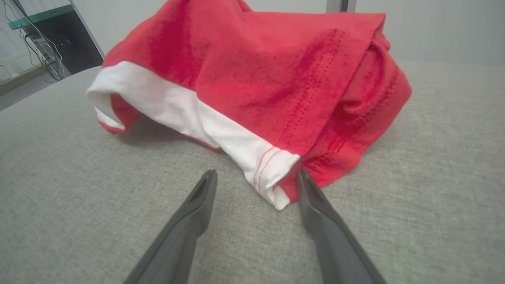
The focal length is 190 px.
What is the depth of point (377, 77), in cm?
9.3
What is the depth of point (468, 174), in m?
0.094
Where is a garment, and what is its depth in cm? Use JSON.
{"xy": [279, 86], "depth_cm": 9.8}
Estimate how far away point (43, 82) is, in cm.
144.2
